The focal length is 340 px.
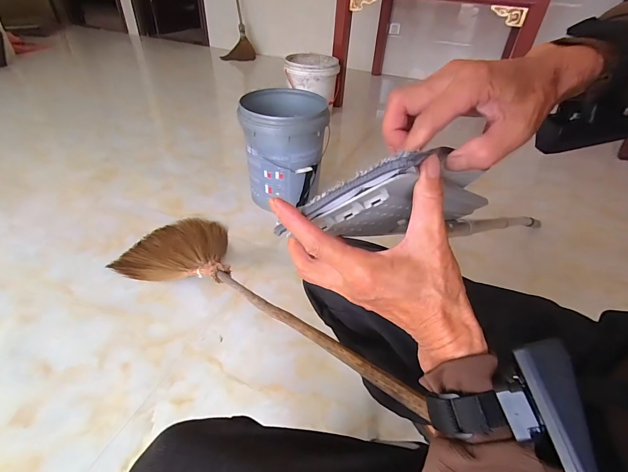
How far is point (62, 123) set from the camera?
193.2 centimetres

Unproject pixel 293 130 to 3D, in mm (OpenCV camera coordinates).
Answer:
(-67, -341, 1092)

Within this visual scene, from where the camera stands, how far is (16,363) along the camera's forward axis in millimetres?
791

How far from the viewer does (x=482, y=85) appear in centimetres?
23.2

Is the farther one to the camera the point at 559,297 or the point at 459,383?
the point at 559,297

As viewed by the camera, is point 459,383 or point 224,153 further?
point 224,153

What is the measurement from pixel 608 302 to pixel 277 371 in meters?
1.022

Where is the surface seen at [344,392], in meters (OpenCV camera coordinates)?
(0.068, 0.355, 0.768)

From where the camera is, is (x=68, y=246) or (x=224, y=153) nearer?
(x=68, y=246)

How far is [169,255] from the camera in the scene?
3.487ft

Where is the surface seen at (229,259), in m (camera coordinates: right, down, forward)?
(-0.270, 0.076, 1.082)

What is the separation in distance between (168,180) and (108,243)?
0.406m

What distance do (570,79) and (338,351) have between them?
38.2 centimetres

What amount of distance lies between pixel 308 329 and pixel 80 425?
549mm

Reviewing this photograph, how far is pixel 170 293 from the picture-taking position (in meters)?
0.964

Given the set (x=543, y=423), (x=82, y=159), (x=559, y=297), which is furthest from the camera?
(x=82, y=159)

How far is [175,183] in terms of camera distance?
1440 mm

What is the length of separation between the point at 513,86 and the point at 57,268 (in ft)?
3.861

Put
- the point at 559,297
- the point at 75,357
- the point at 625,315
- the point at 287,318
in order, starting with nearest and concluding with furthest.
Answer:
the point at 625,315, the point at 287,318, the point at 75,357, the point at 559,297

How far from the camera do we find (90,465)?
636mm

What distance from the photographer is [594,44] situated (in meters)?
0.258

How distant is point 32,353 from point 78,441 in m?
0.282

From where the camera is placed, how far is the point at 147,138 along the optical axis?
1.722 metres
